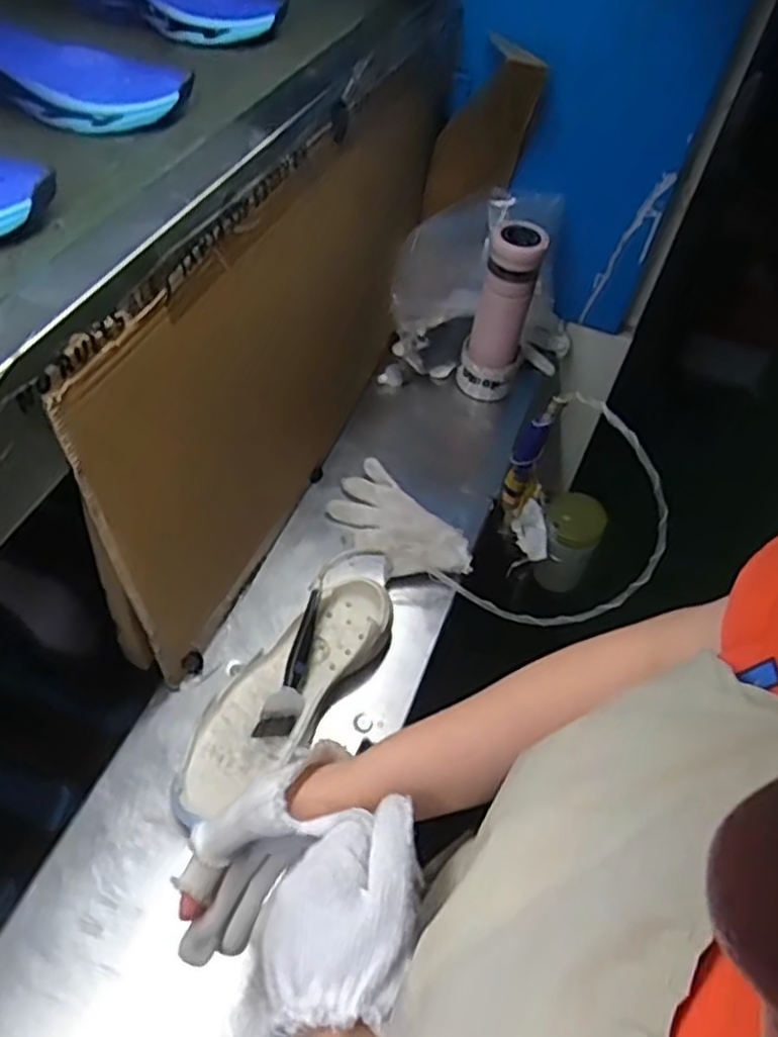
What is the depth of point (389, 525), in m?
0.827
